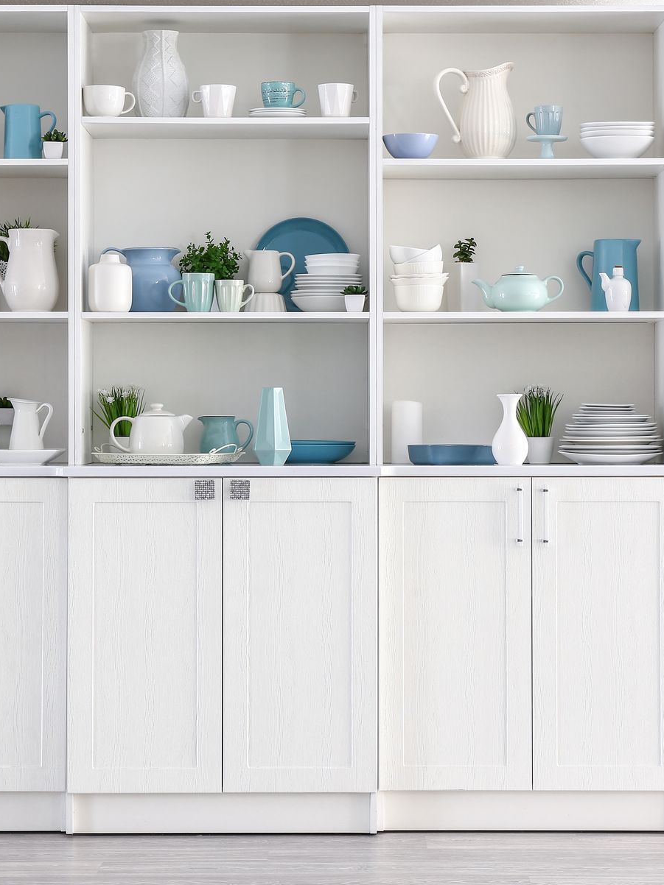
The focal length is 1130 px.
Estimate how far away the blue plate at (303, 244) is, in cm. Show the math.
Opposite edges: (345, 241), (286, 308)
Real size ~ 27.5 cm
Size in the image = sqrt((345 - 286)**2 + (308 - 241)**2) = 89 px
Distance = focal length * real size / size in the image = 1130 * 27.5 / 89 = 349.2 cm
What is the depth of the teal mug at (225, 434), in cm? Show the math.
Opposite edges: (202, 434), (253, 434)
Real size ~ 15.2 cm
Size in the image = 253 - 202 = 51 px
Distance = focal length * real size / size in the image = 1130 * 15.2 / 51 = 336.8 cm
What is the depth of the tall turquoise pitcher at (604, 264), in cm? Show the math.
Opposite edges: (605, 239), (605, 310)
Real size ~ 21.4 cm
Size in the image = 310 - 239 = 71 px
Distance = focal length * real size / size in the image = 1130 * 21.4 / 71 = 340.6 cm
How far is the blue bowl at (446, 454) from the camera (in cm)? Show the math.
Opposite edges: (408, 454), (493, 454)
Real size ~ 24.4 cm
Size in the image = 493 - 408 = 85 px
Distance = focal length * real size / size in the image = 1130 * 24.4 / 85 = 324.4 cm
